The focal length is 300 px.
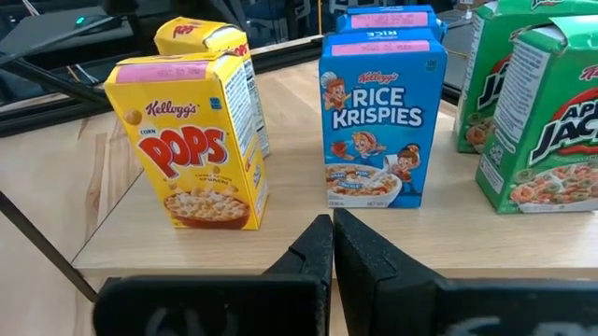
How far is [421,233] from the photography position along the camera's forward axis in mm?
223

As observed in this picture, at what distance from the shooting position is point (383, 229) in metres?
0.229

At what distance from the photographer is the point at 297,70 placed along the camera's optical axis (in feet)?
2.168

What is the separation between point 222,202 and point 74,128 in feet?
1.474

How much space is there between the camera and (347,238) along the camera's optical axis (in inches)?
3.23

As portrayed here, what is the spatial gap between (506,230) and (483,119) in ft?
0.317

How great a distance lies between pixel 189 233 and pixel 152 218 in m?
0.039

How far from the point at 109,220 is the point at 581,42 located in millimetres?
335

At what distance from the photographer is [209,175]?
0.208m

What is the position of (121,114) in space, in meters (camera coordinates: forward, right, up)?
(0.182, -0.107, 0.033)

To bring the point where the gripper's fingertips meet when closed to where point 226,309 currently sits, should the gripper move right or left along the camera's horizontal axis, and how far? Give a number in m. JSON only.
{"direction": "left", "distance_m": 0.020}

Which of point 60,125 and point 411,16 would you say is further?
point 60,125

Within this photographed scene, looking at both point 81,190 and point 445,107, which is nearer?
point 81,190

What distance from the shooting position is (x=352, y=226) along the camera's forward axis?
0.289ft

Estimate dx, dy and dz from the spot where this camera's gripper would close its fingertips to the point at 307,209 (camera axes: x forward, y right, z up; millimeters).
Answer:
(145, -4, -14)

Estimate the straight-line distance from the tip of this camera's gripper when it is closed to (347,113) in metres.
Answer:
0.097

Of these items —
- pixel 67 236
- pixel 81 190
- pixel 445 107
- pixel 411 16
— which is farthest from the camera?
pixel 445 107

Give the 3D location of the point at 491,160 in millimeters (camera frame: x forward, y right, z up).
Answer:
(230, 145, 7)

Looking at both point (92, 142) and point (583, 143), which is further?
point (92, 142)

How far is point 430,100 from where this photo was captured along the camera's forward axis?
0.178 m

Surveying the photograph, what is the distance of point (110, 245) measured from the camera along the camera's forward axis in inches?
9.08

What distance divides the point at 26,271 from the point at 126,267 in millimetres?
141

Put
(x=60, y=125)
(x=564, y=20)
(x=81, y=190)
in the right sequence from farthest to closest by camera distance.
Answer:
(x=60, y=125)
(x=81, y=190)
(x=564, y=20)

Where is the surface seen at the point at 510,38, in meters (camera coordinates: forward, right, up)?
(0.218, 0.152, 0.094)

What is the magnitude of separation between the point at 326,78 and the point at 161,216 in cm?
17.7

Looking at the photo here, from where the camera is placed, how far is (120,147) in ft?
1.474

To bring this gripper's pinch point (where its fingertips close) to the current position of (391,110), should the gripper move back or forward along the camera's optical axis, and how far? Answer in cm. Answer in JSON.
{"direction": "forward", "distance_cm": 7.5}
